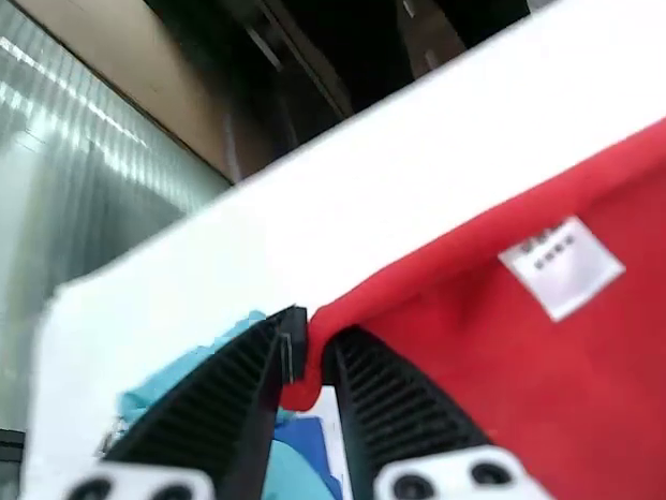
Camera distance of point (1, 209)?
79.6 centimetres.
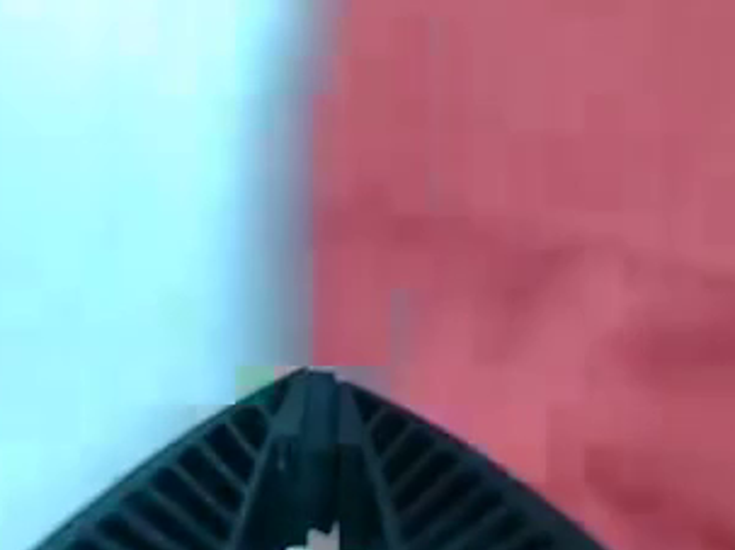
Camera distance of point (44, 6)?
14.4 centimetres.
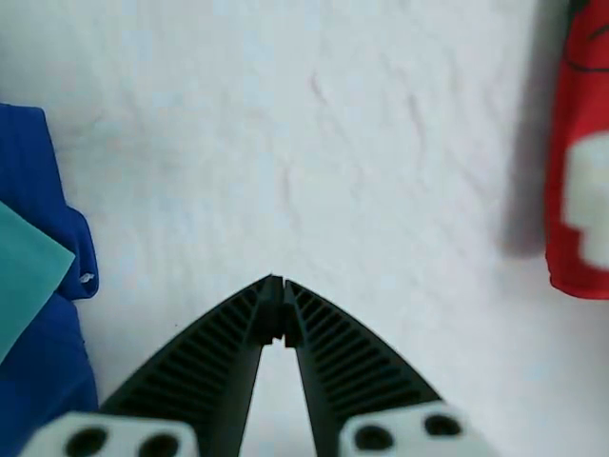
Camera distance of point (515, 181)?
18.7 centimetres.
